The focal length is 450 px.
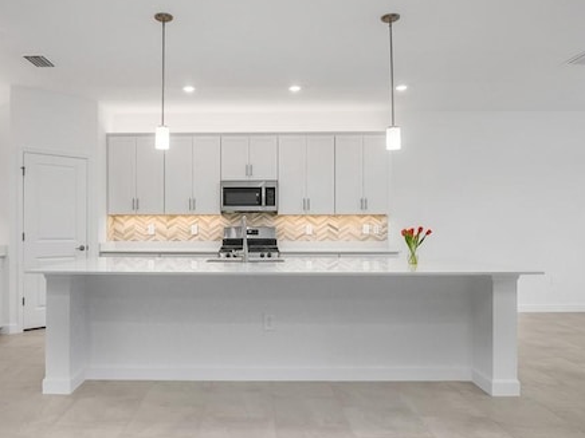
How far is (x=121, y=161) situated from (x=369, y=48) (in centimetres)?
356

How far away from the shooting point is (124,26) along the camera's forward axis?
3.38 metres

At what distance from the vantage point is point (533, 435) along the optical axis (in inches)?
105

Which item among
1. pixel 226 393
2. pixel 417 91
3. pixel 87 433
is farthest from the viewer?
pixel 417 91

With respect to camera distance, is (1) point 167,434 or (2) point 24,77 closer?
(1) point 167,434

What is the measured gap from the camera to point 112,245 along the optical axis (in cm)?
575

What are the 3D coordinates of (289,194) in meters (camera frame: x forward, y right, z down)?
(6.02, -0.06, -0.32)

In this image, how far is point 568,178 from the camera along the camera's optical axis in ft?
21.7

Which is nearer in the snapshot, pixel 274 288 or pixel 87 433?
pixel 87 433

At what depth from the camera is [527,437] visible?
265cm

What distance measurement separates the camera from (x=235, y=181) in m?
5.90

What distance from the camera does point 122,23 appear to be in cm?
334

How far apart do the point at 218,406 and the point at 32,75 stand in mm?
3867

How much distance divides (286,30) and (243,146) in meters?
2.54

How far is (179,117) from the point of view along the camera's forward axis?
6.14 m

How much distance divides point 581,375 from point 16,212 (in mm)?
5630

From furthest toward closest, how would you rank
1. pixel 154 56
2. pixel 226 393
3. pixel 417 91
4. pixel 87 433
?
1. pixel 417 91
2. pixel 154 56
3. pixel 226 393
4. pixel 87 433

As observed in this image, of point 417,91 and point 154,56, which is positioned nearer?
point 154,56

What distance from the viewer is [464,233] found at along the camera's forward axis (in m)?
6.50

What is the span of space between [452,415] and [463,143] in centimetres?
447

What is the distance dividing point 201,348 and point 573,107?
594 cm

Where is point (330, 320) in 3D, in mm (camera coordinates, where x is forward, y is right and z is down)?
(3465, 283, 786)

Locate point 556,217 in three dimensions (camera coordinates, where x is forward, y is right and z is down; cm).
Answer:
(661, 362, -1)
